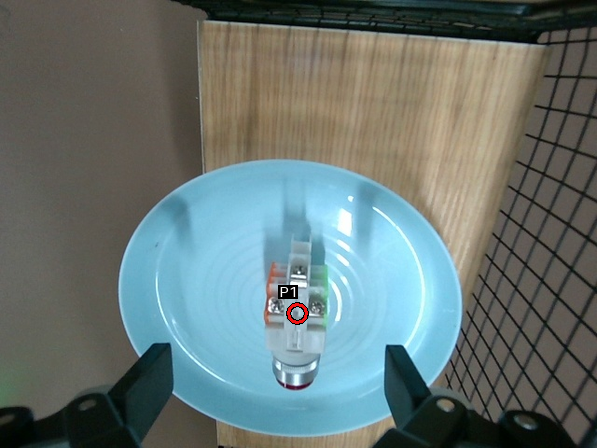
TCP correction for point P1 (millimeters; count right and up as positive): (+8, +22)
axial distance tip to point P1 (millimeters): 6
